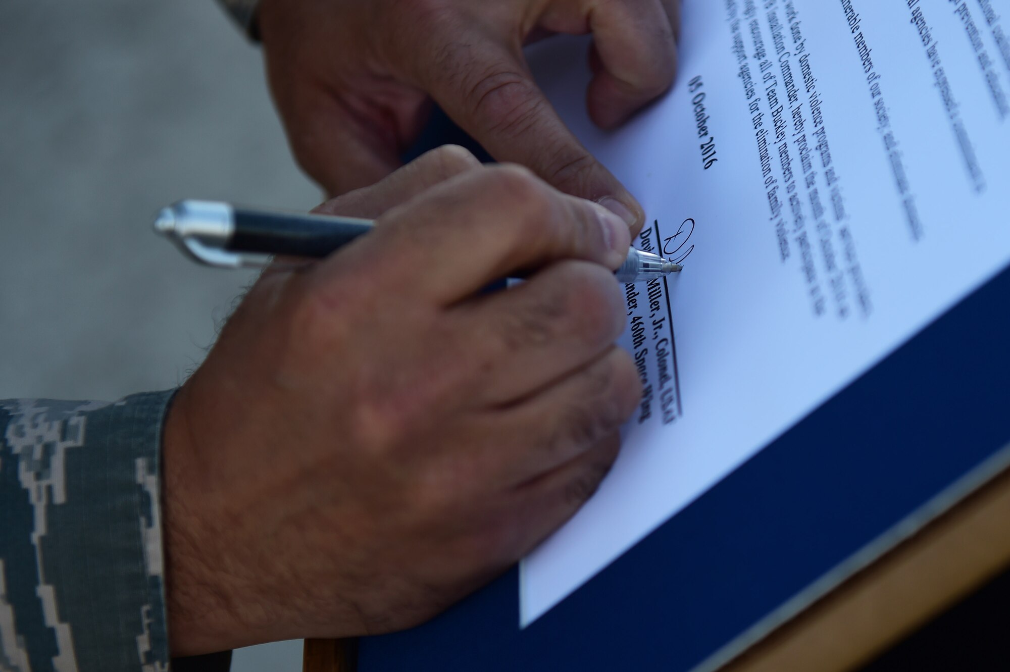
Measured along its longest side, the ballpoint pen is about 13.7 cm.
